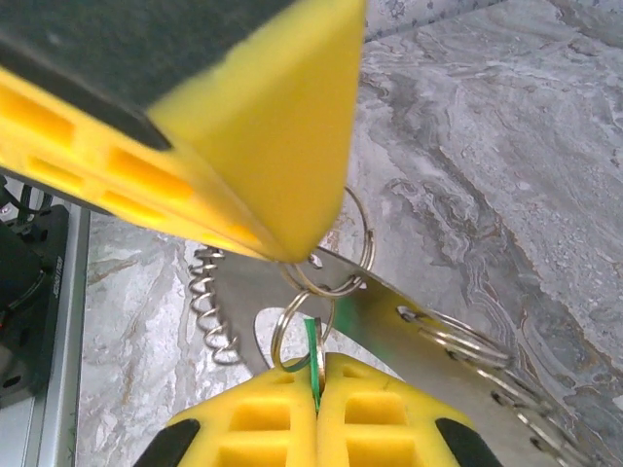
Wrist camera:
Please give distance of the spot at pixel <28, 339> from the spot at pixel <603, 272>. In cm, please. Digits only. 39.9
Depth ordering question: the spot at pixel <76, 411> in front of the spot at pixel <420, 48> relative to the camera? yep
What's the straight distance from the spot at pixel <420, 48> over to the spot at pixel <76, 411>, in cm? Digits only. 55.6
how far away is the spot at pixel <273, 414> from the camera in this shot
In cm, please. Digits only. 7.3
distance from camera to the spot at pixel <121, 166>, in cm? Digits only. 4.7
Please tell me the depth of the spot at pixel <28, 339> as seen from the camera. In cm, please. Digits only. 26.9
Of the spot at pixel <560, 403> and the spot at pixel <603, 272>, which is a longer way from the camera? spot at pixel <603, 272>
